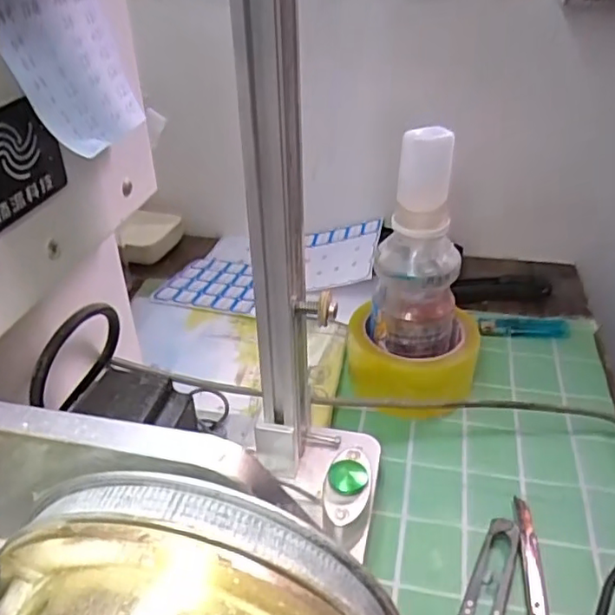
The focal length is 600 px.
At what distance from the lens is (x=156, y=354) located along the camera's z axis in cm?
51.2

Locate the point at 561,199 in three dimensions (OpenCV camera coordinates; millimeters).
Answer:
(253, -108, 600)

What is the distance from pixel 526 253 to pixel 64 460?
0.58m

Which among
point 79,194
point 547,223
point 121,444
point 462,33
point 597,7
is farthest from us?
point 547,223

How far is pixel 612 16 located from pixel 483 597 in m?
0.42

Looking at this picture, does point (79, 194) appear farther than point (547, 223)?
No

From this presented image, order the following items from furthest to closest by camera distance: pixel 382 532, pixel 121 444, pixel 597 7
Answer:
pixel 597 7, pixel 382 532, pixel 121 444

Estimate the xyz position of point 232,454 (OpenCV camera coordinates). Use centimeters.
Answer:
(-2.0, 4.0, 16.0)

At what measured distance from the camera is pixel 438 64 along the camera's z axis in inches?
22.67

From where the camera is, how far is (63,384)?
0.35 m

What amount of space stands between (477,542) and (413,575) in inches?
1.84

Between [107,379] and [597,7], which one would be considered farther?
[597,7]

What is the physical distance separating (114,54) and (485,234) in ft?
1.45

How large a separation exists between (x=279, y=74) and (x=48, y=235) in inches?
4.87

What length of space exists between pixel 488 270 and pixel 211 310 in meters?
0.29

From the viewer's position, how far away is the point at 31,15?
23.3cm

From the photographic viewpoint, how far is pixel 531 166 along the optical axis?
0.56 m

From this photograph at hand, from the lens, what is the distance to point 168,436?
16.3 centimetres

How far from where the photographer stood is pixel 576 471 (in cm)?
40.9

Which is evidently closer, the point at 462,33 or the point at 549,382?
the point at 549,382

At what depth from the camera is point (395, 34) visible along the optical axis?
20.36 inches

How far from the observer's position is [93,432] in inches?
6.49

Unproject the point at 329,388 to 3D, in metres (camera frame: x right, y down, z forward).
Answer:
(0.017, 0.064, 0.473)
